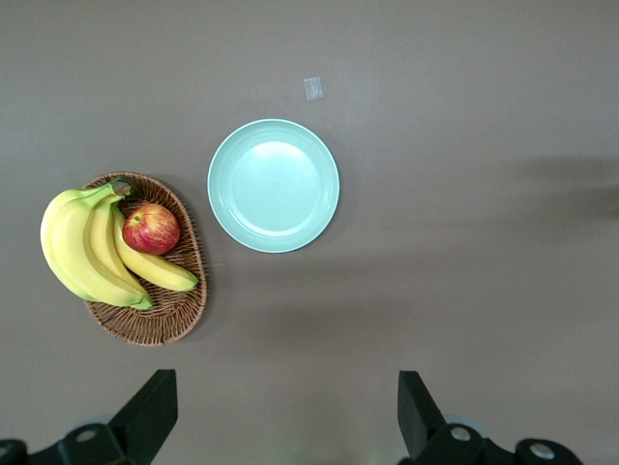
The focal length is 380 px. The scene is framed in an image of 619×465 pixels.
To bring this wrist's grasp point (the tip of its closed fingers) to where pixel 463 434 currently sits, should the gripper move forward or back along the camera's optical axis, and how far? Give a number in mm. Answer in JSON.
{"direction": "back", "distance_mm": 61}

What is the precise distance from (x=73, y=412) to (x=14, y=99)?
0.54m

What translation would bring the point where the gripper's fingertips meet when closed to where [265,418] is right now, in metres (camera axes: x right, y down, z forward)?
(-0.072, 0.253, 0.485)

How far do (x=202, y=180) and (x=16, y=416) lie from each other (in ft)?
1.82

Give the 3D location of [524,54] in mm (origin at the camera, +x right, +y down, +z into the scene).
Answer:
(306, -262, 535)

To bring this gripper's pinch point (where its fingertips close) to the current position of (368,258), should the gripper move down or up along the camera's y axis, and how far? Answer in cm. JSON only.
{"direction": "up", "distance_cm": 2.8}

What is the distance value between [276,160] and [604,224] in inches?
20.10

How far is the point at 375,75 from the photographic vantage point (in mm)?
550

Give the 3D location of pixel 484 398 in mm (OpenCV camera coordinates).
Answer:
(287, 271, 623)

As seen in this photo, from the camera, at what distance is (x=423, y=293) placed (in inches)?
23.58

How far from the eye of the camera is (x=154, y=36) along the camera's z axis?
55.6cm

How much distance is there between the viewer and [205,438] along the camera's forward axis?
662 millimetres

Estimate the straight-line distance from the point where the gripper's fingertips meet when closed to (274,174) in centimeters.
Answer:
44.3

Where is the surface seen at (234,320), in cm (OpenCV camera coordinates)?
(-12.9, 13.8, 62.2)

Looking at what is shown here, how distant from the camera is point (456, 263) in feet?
1.93

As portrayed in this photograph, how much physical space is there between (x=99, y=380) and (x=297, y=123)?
1.828ft

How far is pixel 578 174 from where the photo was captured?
1.831ft

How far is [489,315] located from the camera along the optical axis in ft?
1.97

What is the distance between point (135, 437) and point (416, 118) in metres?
0.54

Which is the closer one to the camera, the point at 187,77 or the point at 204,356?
the point at 187,77

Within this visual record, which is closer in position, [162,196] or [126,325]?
[162,196]

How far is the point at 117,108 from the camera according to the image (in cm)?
57.5

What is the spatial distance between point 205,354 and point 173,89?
1.407ft

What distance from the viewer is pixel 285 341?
0.62m
